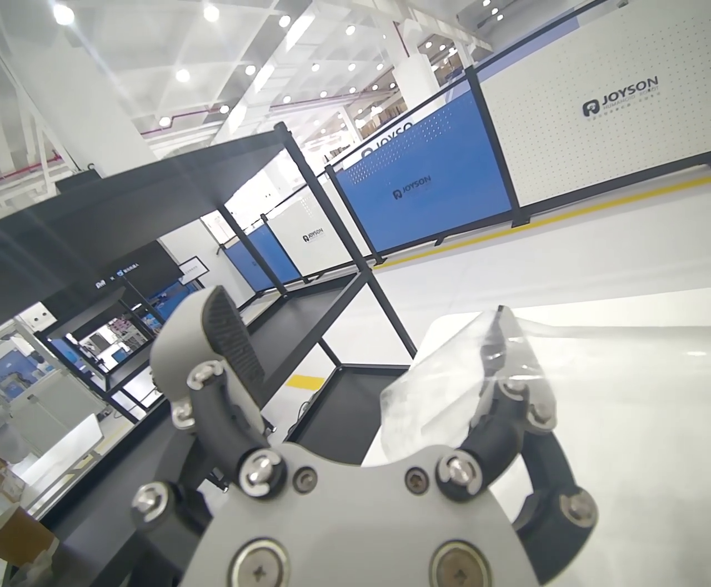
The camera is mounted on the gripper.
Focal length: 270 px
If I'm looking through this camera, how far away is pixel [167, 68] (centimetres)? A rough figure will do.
325 cm
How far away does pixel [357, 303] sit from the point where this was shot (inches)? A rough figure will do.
90 in
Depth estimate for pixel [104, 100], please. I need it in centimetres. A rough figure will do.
268 cm
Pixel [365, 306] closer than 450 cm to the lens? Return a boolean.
true
